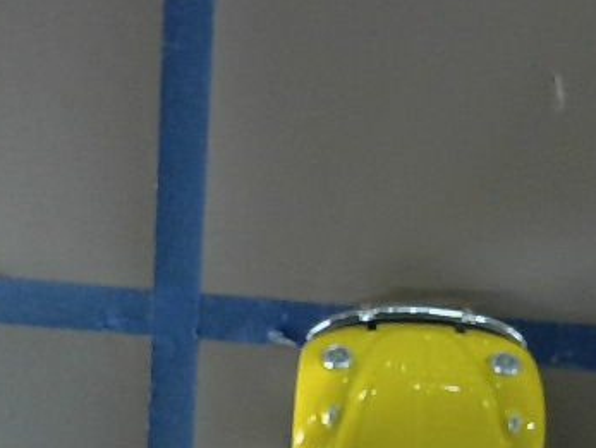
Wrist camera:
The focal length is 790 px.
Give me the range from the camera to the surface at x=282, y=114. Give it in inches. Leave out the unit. 6.4
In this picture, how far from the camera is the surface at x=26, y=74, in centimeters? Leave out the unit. 16.1
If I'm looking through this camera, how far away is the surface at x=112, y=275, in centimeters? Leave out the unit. 16.6
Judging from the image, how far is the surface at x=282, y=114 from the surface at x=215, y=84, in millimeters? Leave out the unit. 15
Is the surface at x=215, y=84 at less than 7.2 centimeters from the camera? No.
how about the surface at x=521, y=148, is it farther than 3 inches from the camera Yes.
